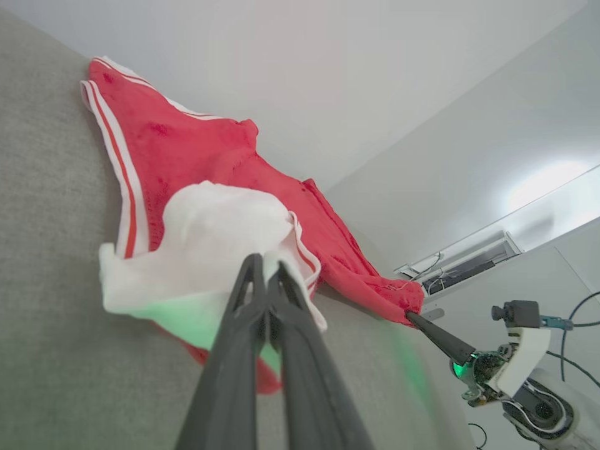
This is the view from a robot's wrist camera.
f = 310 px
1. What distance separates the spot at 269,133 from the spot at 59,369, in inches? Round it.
21
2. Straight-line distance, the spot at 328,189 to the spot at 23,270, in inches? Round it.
29
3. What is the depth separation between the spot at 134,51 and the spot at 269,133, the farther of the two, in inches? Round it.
8
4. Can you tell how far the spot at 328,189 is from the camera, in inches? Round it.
32
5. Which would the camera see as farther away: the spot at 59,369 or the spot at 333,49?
spot at 333,49
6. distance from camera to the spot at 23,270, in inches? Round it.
5
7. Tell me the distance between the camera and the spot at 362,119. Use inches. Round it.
26
